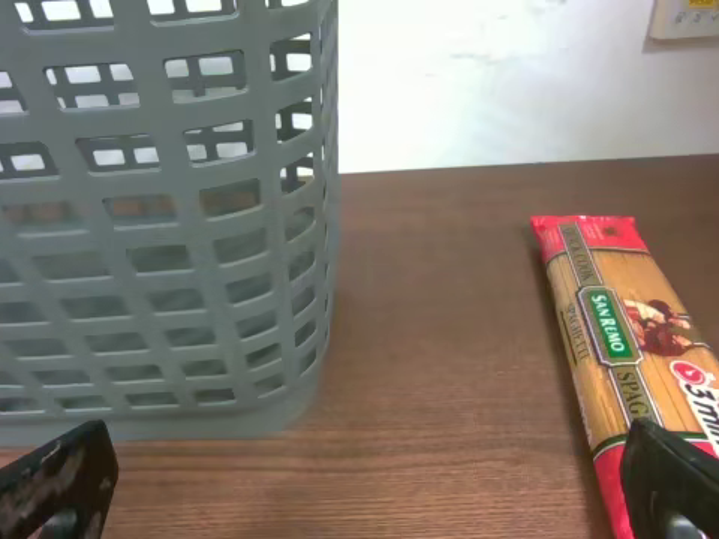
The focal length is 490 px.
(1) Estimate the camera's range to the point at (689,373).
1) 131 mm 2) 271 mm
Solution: 2
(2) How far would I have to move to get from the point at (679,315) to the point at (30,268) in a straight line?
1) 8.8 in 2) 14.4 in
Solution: 2
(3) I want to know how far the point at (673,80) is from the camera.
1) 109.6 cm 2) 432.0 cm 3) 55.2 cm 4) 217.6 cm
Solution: 3
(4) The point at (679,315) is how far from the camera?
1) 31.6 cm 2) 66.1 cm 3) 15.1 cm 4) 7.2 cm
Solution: 1
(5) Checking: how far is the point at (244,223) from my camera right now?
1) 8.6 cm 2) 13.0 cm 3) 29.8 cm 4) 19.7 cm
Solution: 4
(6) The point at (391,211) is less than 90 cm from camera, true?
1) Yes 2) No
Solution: 1
